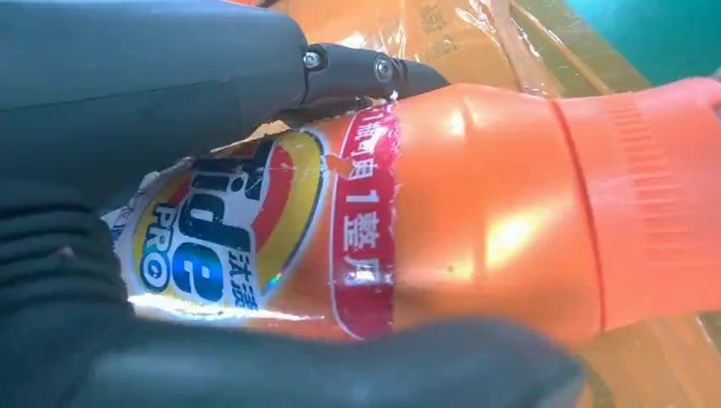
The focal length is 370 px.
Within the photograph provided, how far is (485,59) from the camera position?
19.4 centimetres

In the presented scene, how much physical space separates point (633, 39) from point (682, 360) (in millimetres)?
137

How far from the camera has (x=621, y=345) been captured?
10.2cm

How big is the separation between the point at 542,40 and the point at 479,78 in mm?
36

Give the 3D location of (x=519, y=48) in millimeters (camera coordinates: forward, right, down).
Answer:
(187, 80, -82)

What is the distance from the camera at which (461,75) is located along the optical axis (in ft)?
0.640

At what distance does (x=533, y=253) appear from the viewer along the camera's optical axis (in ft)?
0.227

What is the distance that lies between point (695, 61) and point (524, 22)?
0.083 meters

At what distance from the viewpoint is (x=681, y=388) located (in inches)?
3.67

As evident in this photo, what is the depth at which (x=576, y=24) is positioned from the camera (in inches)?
7.11

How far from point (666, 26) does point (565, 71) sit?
0.043 metres

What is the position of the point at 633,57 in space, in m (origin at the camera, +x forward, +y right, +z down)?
(0.155, 0.116, -0.064)

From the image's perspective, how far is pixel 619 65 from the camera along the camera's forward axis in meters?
0.156

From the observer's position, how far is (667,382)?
0.312ft

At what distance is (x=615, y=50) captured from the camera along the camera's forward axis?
6.34 inches

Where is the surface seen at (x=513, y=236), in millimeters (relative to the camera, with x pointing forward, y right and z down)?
(69, 28, 6)
